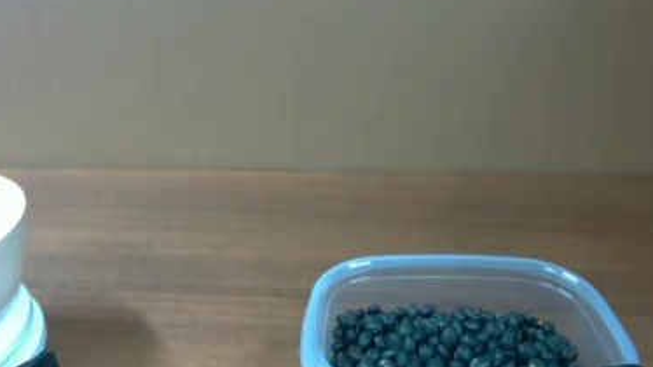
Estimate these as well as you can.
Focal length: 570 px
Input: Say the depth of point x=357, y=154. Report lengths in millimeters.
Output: Its depth is about 635mm.
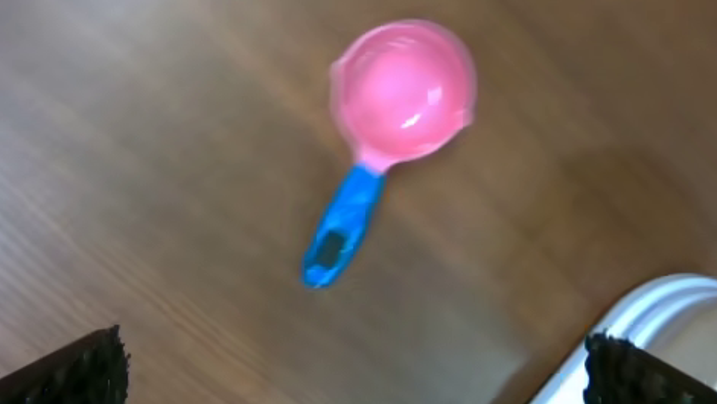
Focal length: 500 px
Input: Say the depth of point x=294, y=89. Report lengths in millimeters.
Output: Its depth is about 284mm.
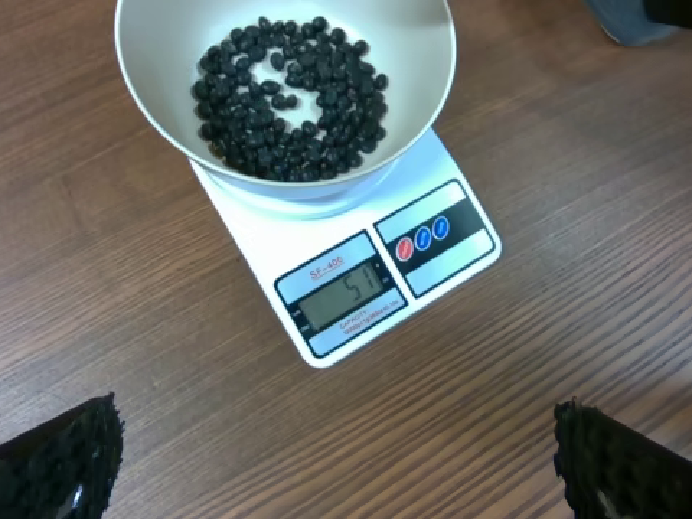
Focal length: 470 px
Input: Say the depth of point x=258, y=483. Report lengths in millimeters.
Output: Its depth is about 281mm.
